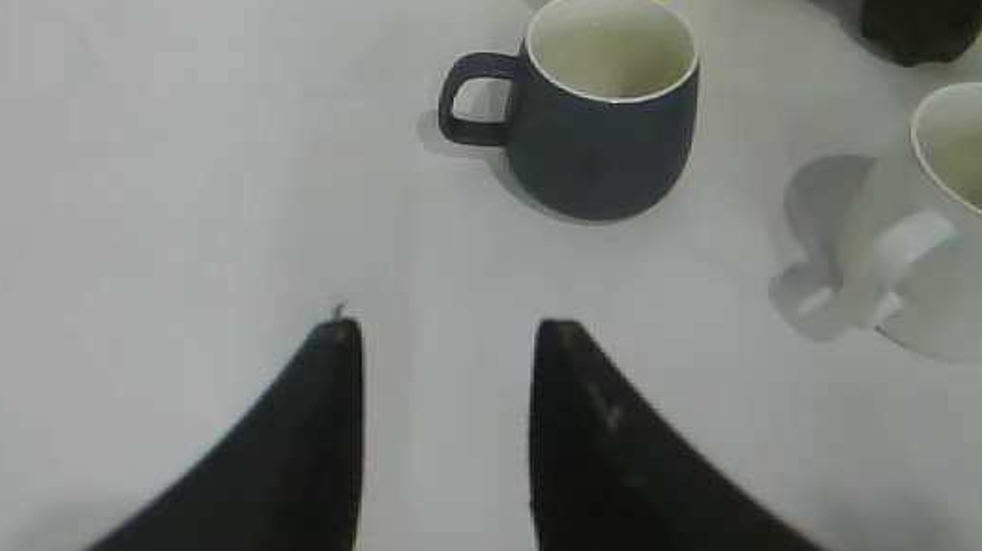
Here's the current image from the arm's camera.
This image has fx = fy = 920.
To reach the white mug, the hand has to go right.
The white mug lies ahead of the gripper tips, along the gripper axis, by 209 millimeters.
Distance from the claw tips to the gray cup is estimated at 285 millimeters.
